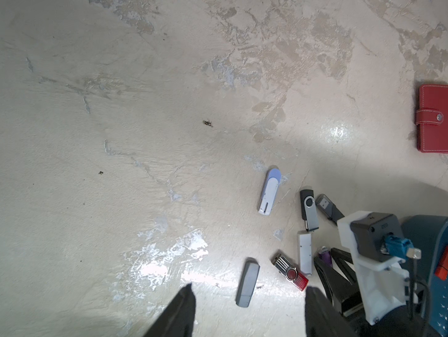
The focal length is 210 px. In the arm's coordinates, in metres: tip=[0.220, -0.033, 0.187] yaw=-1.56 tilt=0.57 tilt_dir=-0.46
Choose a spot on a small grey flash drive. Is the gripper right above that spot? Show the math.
Small grey flash drive: pixel (252, 267)
Spot straight below the gripper: (217, 228)
Offset right in the image ≈ 0.044 m
Offset up in the image ≈ -0.048 m
Image right, in the arm's axes = (cos(yaw), sin(yaw)) = (cos(-1.56), sin(-1.56)) = (0.011, -1.000)
Image up, in the arm's axes = (-sin(yaw), cos(yaw)) = (1.000, 0.011)
Move = offset right × image right + offset up × image up = 0.044 × (0.011, -1.000) + (-0.048) × (1.000, 0.011) = (-0.048, -0.045) m
New position = tip + move = (0.220, -0.033) + (-0.048, -0.045) = (0.172, -0.078) m
Distance to move = √((-0.048)² + (-0.045)²) = 0.066 m
Lined up (within 0.02 m)? 0.066 ≥ 0.02, so no
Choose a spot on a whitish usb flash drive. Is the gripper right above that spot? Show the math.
Whitish usb flash drive: pixel (274, 176)
Spot straight below the gripper: (217, 228)
Offset right in the image ≈ 0.076 m
Offset up in the image ≈ 0.061 m
Image right, in the arm's axes = (cos(yaw), sin(yaw)) = (cos(-1.56), sin(-1.56)) = (0.011, -1.000)
Image up, in the arm's axes = (-sin(yaw), cos(yaw)) = (1.000, 0.011)
Move = offset right × image right + offset up × image up = 0.076 × (0.011, -1.000) + 0.061 × (1.000, 0.011) = (0.062, -0.075) m
New position = tip + move = (0.220, -0.033) + (0.062, -0.075) = (0.282, -0.108) m
Distance to move = √(0.062² + (-0.075)²) = 0.097 m
Lined up (within 0.02 m)? 0.097 ≥ 0.02, so no
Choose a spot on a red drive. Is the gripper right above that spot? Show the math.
Red drive: pixel (445, 263)
Spot straight below the gripper: (217, 228)
Offset right in the image ≈ 0.387 m
Offset up in the image ≈ -0.076 m
Image right, in the arm's axes = (cos(yaw), sin(yaw)) = (cos(-1.56), sin(-1.56)) = (0.011, -1.000)
Image up, in the arm's axes = (-sin(yaw), cos(yaw)) = (1.000, 0.011)
Move = offset right × image right + offset up × image up = 0.387 × (0.011, -1.000) + (-0.076) × (1.000, 0.011) = (-0.072, -0.388) m
New position = tip + move = (0.220, -0.033) + (-0.072, -0.388) = (0.148, -0.421) m
Distance to move = √((-0.072)² + (-0.388)²) = 0.395 m
Lined up (within 0.02 m)? 0.395 ≥ 0.02, so no
